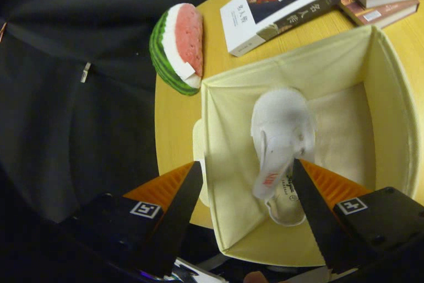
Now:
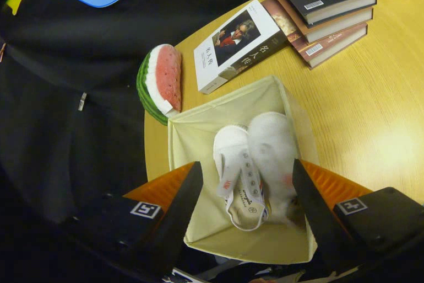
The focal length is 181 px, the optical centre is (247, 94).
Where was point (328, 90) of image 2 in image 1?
hidden
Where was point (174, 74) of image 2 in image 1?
[197, 34]
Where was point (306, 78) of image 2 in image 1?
hidden
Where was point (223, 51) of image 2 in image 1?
[262, 8]
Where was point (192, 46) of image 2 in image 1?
[217, 6]
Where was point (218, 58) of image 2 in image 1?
[255, 16]
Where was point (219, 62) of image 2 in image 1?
[257, 20]
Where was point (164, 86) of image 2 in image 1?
[185, 47]
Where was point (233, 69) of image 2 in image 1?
[275, 27]
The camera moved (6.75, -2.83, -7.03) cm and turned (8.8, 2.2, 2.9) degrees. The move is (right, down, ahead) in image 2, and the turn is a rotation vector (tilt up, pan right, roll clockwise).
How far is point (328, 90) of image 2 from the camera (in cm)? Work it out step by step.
Match in image 1: hidden, so can't triangulate
Depth by eye ~ 32.9 cm
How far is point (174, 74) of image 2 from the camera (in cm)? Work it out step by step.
Match in image 1: (197, 34)
Lens distortion: too large to triangulate
Depth by eye ~ 50.1 cm
